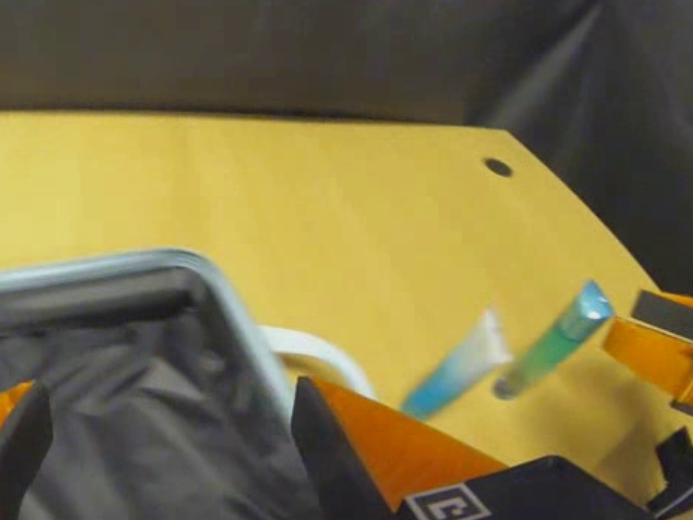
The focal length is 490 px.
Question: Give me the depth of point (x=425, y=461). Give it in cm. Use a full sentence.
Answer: The distance between the lens and point (x=425, y=461) is 10.6 centimeters.

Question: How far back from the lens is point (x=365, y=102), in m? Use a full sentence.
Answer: Point (x=365, y=102) appears at a camera distance of 0.726 meters.

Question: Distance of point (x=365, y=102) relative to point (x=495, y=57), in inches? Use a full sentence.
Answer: A straight line from point (x=495, y=57) to point (x=365, y=102) would be 10.4 inches long.

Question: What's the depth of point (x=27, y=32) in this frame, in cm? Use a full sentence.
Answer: Point (x=27, y=32) lies at roughly 43.3 centimeters from the camera.

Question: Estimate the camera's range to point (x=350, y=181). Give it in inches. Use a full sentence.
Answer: In this image, the depth of point (x=350, y=181) is roughly 24.6 inches.

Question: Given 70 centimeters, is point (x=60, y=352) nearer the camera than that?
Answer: yes

